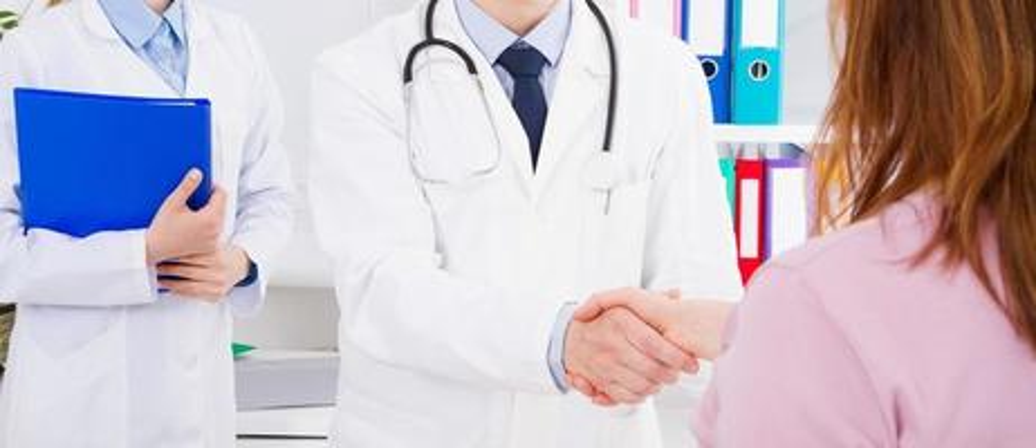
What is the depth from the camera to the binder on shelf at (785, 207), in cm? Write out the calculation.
Edges: (788, 144), (788, 249)
Real size across the view ≈ 19.0 cm
Size in pixels = 249 - 144 = 105 px
Focal length ≈ 1230 px
Depth = focal length × real size / size in pixels = 1230 × 19.0 / 105 = 222.6 cm
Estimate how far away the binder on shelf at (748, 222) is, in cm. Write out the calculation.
Edges: (746, 144), (746, 283)
Real size across the view ≈ 25.0 cm
Size in pixels = 283 - 144 = 139 px
Depth = focal length × real size / size in pixels = 1230 × 25.0 / 139 = 221.2 cm
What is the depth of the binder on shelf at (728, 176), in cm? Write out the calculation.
Edges: (730, 144), (734, 217)
Real size across the view ≈ 13.2 cm
Size in pixels = √((734 - 730)² + (217 - 144)²) = 73 px
Depth = focal length × real size / size in pixels = 1230 × 13.2 / 73 = 222.4 cm
